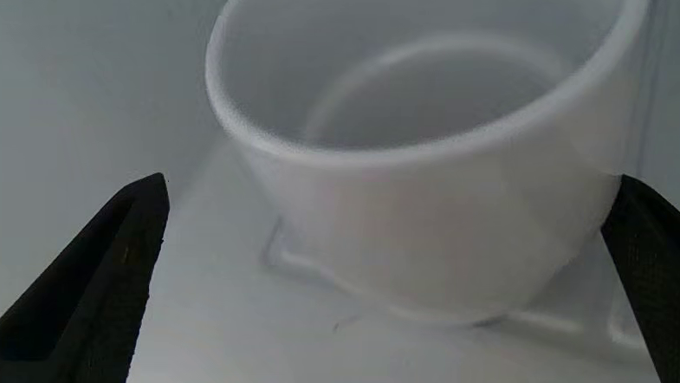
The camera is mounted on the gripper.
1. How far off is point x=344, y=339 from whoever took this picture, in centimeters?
About 15.9 cm.
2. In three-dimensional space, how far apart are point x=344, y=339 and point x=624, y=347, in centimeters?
Approximately 7.2 cm.
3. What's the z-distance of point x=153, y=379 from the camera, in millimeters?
That's 172 mm.
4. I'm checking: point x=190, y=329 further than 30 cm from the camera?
no
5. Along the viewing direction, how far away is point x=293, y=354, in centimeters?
Depth: 16.1 cm.
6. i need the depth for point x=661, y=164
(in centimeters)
15.6 cm, roughly.
